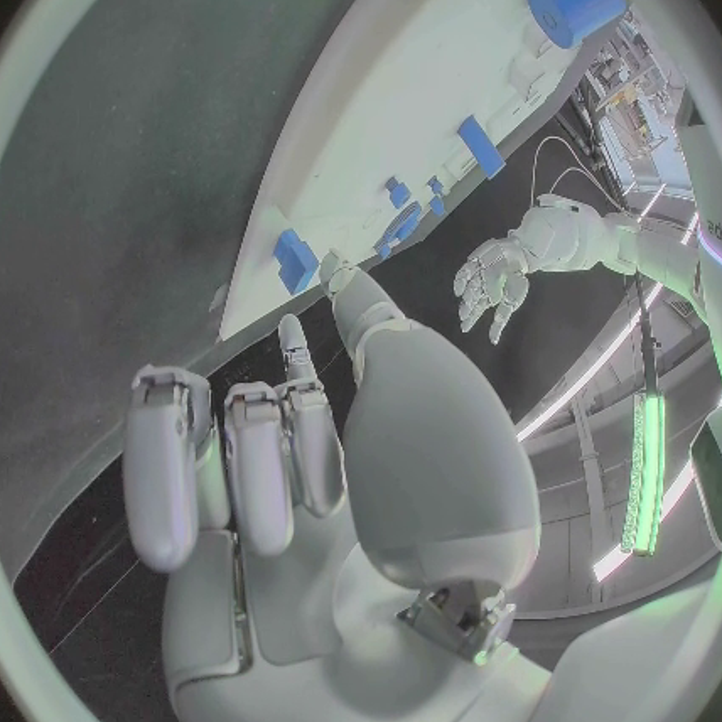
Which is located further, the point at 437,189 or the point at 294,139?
the point at 437,189

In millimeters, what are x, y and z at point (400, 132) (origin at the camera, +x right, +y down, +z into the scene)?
(19, -86, 85)

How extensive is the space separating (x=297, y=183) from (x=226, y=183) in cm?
2.6

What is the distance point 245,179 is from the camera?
0.069 meters

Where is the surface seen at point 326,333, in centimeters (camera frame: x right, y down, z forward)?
(-13.5, -8.7, 88.1)

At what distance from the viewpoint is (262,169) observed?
71 millimetres

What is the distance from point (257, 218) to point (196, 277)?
0.038 metres

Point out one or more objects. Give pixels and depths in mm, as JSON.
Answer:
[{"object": "block", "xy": [297, 262], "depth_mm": 113}]

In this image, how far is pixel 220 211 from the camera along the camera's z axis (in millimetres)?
71

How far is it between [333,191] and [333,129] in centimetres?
3.5

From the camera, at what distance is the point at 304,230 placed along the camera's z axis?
0.429ft

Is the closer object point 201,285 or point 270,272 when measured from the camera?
point 201,285

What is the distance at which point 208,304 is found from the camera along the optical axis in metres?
0.116

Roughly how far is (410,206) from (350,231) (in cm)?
11.1

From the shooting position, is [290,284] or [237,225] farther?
[290,284]

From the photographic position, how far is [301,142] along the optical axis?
0.064 meters

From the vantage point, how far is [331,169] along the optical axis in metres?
0.079

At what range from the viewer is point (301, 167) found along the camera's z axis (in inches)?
2.77
